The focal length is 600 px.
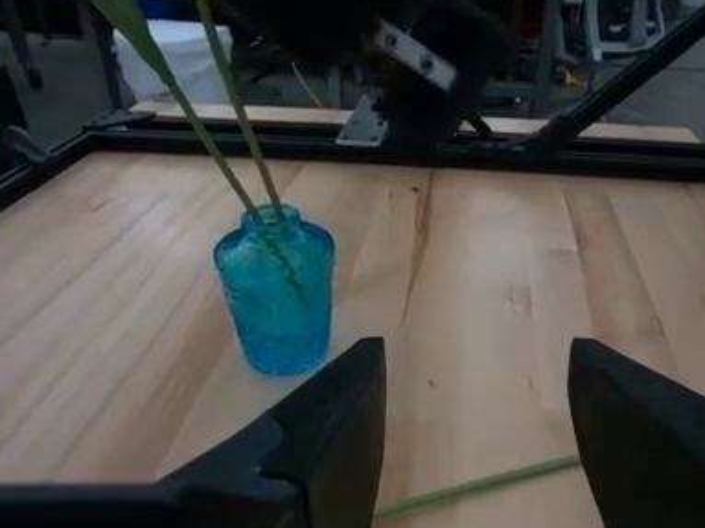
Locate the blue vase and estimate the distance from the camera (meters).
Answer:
(275,289), 0.338 meters

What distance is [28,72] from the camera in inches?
142.02

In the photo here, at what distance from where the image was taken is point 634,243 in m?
0.496

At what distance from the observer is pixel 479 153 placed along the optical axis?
25.12 inches

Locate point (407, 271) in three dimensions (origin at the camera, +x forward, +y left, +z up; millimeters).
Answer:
(476, -45, -6)

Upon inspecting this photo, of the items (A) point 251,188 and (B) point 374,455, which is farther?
(A) point 251,188

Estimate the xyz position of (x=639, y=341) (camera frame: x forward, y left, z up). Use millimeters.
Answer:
(387, -197, -53)

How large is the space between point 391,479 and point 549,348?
14.7 centimetres

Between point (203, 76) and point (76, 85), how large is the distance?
158.7cm

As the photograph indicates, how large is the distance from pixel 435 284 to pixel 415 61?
0.742ft

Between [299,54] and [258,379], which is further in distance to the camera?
[258,379]

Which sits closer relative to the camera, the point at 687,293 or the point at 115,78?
the point at 687,293

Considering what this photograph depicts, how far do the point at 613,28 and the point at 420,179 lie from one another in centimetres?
264.7

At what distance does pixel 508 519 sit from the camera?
0.282 meters

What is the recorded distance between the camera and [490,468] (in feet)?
1.012

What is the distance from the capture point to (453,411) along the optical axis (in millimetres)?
345

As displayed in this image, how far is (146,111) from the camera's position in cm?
79.6

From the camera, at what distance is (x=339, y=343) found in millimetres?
406
